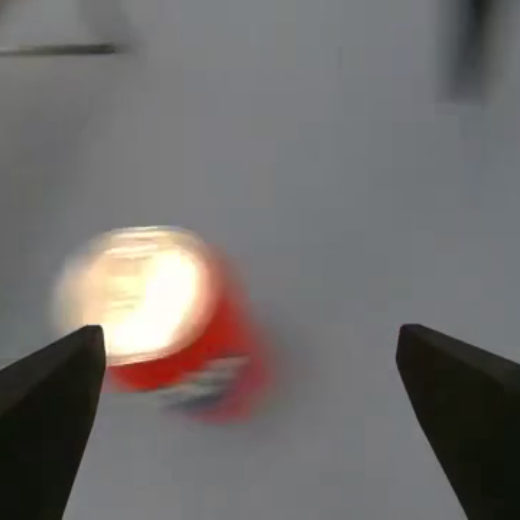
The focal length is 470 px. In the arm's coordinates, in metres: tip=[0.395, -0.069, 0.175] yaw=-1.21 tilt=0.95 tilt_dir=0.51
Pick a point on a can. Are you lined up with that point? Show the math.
Can: at (148, 283)
Going straight down, the gripper lands at: (292, 475)
Gap right in the picture ≈ -0.043 m
Gap up in the picture ≈ 0.048 m
Picture right, in the arm's axes = (cos(yaw), sin(yaw)) = (cos(-1.21), sin(-1.21)) = (0.353, -0.936)
Picture up, in the arm's axes = (-sin(yaw), cos(yaw)) = (0.936, 0.353)
Move = gap right × picture right + gap up × picture up = -0.043 × (0.353, -0.936) + 0.048 × (0.936, 0.353) = (0.030, 0.057) m
New position = tip + move = (0.395, -0.069) + (0.030, 0.057) = (0.425, -0.012) m
Length of the move = √(0.030² + 0.057²) = 0.064 m
Lined up (within 0.02 m)? 0.064 ≥ 0.02, so no
